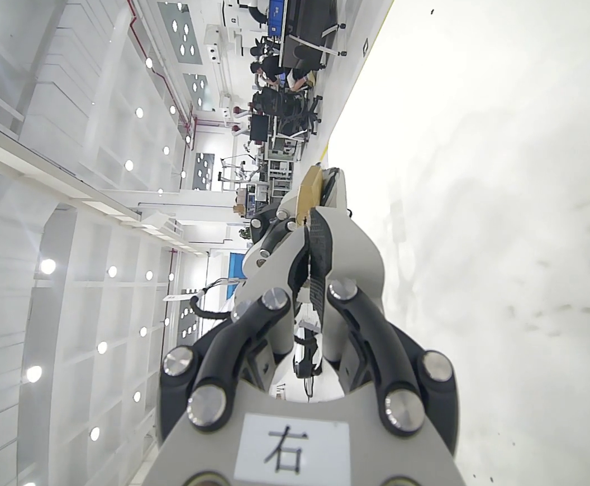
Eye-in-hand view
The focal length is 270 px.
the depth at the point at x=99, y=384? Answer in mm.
About 3928 mm
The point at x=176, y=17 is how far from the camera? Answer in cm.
About 429.7 cm
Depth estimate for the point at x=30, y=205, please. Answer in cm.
About 276.1 cm
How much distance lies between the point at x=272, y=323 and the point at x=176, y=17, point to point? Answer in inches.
About 243.1 in
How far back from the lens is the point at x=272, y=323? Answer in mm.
About 81 mm
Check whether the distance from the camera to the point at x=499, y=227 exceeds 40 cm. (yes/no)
No
